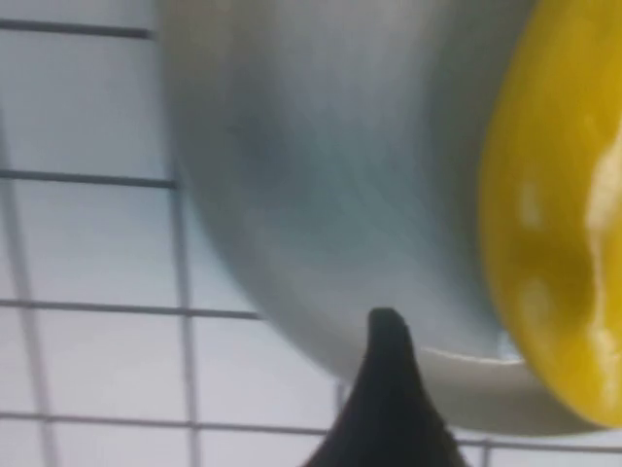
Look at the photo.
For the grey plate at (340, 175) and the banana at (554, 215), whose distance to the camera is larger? The grey plate
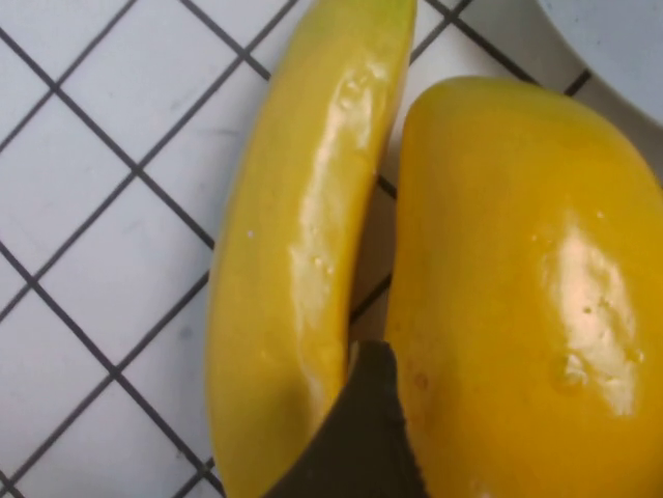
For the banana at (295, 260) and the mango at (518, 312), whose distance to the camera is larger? The banana
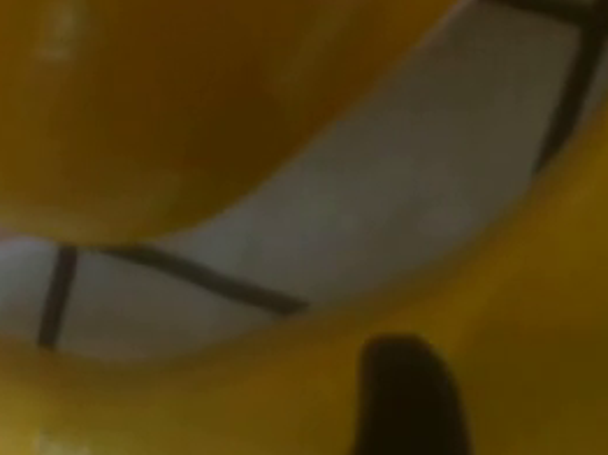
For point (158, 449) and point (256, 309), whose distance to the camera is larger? Point (256, 309)
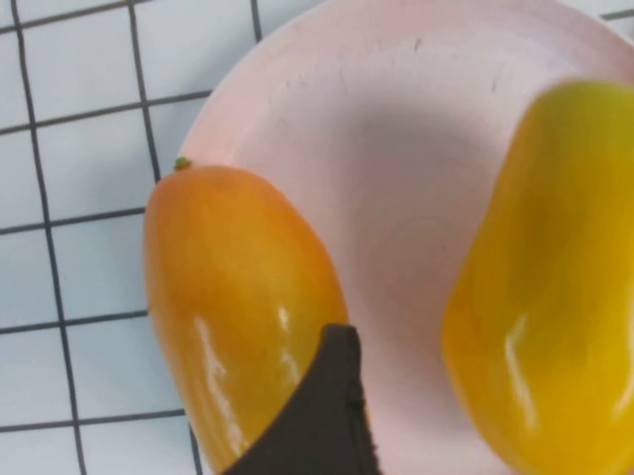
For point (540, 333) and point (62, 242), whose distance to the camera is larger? Point (62, 242)
